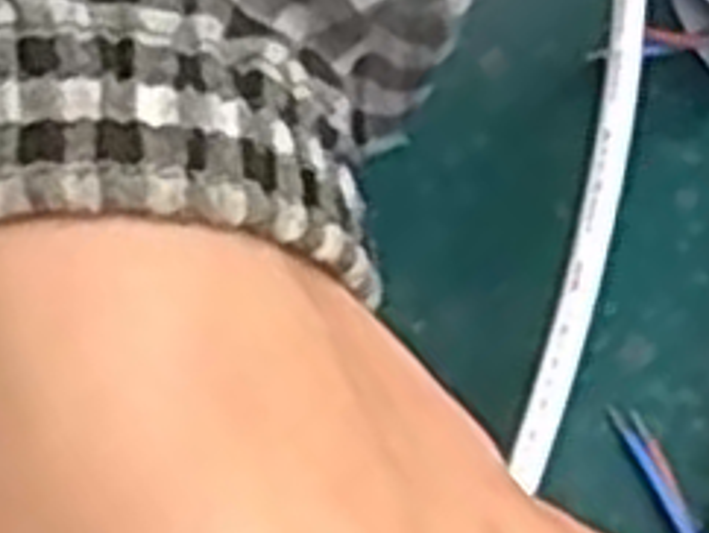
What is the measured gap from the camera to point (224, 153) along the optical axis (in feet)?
0.717

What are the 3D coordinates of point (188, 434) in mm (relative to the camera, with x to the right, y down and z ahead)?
(-18, 18, 202)

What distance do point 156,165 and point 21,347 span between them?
1.01 inches

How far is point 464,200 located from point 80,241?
11.0 cm

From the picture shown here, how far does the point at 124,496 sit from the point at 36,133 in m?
0.043

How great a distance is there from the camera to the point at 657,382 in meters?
0.287

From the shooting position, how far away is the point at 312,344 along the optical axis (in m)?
0.219

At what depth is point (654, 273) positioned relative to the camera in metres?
0.295

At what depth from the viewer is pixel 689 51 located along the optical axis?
0.307 meters

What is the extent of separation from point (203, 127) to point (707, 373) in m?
0.104

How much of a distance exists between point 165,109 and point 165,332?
0.089 feet

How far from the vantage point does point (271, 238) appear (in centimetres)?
22.1

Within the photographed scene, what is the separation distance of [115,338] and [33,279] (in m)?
0.011

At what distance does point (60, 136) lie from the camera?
211 mm

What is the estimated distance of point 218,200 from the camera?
0.706 ft

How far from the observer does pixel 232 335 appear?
8.32 inches

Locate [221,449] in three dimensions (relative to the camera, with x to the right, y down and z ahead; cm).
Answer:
(-1.4, 2.0, 20.3)

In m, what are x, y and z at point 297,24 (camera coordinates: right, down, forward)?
(-0.007, -0.031, 0.237)
